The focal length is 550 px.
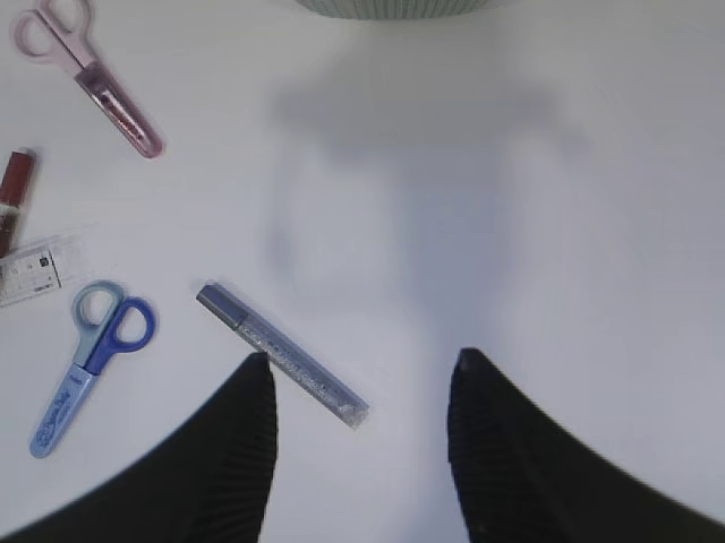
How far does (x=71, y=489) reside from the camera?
0.370 metres

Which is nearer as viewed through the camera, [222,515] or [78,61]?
[222,515]

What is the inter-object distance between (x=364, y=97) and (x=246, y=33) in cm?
8.4

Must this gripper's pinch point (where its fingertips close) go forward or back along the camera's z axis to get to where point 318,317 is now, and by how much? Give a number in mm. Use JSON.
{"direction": "forward", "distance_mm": 234}

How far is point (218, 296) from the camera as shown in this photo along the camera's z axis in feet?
1.147

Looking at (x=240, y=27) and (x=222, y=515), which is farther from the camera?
(x=240, y=27)

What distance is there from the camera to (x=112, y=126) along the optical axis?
35.8 centimetres

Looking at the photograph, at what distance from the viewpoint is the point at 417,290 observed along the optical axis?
35.1 cm

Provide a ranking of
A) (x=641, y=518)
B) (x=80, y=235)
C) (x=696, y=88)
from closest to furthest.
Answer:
(x=641, y=518), (x=696, y=88), (x=80, y=235)

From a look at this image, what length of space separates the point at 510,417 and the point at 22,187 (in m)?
0.368

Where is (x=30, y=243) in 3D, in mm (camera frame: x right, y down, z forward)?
(-217, -5, 364)

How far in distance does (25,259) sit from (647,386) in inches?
15.55

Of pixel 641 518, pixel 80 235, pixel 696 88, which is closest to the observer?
pixel 641 518

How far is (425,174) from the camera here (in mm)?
347

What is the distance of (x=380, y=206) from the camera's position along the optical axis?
35.0cm

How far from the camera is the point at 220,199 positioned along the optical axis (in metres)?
0.356

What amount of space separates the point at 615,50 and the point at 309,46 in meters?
0.185

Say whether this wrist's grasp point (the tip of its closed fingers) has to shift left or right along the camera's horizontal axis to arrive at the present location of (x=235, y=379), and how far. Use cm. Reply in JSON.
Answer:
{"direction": "left", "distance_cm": 2.3}

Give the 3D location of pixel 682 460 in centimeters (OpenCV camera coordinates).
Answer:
(19.7, 13.0, 34.6)

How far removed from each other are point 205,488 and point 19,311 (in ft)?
1.180

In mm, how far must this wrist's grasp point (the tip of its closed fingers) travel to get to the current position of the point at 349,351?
238

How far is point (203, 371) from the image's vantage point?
14.23 inches

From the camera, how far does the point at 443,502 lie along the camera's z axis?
1.169 feet

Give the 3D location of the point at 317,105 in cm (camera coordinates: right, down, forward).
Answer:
(-2.9, -9.1, 34.9)

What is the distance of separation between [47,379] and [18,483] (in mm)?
74

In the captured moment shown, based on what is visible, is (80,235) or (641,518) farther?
(80,235)

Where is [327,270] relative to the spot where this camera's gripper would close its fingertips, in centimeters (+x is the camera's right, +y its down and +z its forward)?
(-2.2, -1.3, 23.3)
